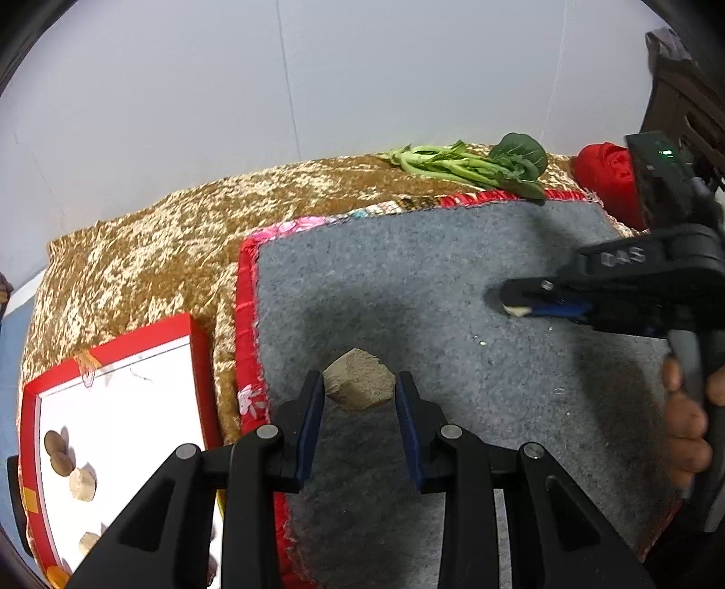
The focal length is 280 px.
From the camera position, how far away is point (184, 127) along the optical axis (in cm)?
21.4

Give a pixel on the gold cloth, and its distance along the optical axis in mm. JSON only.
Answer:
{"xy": [159, 236], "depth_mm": 227}

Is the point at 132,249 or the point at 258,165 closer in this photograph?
the point at 132,249

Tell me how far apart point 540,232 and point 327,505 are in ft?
0.90

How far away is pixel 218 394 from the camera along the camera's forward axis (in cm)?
14.1

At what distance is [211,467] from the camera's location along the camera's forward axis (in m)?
0.06

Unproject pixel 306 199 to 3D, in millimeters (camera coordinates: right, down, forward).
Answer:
(-49, -100, 244)

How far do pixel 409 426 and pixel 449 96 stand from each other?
36.0 cm

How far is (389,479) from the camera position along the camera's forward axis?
123mm

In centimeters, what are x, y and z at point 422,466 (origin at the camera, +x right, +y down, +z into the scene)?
(1.7, 4.4, 6.6)

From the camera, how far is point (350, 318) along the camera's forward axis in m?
0.17

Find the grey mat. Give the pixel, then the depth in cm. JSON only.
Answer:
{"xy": [408, 290], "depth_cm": 18.8}

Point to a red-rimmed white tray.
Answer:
[123,399]

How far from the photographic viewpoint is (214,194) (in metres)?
0.26

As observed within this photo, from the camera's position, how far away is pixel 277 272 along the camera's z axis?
0.633ft

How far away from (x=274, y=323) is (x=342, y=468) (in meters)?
0.10

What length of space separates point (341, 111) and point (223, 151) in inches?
5.57

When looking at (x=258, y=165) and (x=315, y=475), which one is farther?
(x=258, y=165)

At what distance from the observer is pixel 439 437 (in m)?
0.07

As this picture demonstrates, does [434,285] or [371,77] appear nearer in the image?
[434,285]
